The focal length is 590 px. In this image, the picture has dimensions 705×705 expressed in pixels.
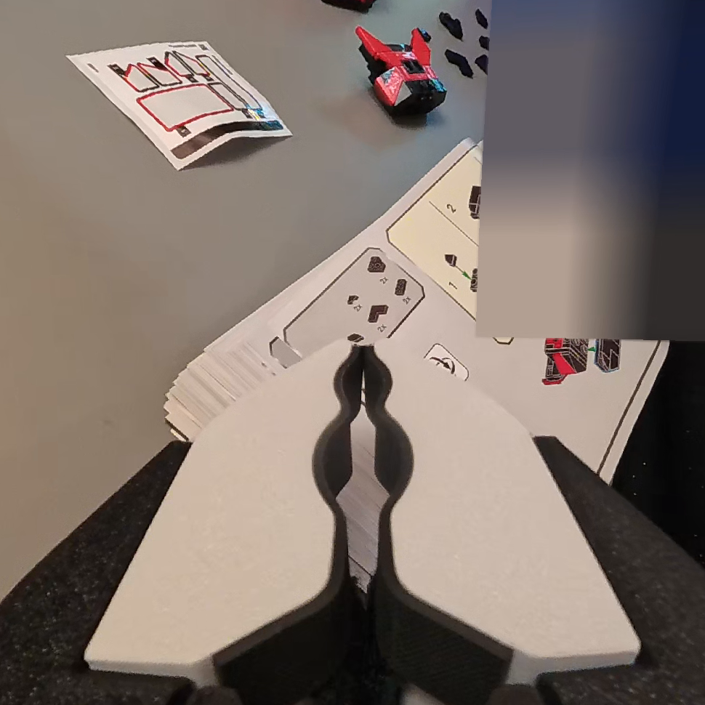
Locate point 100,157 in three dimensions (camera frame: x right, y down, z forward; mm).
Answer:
(-78, -60, 189)

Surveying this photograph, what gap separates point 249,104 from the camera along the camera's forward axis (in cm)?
24.0

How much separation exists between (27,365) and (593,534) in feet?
0.426

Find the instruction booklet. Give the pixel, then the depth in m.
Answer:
(339,291), 0.204 m

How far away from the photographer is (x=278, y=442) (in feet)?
0.313

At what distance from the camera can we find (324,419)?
10.0cm

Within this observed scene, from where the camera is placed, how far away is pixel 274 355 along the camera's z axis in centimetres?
17.6

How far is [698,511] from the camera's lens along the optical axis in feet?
0.735

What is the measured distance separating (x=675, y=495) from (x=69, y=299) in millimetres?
231

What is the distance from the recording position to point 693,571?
71 mm

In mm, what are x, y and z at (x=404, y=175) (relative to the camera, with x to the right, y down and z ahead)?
(25, -81, 277)

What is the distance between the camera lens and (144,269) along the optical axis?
6.89 inches

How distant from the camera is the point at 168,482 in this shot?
8.8cm
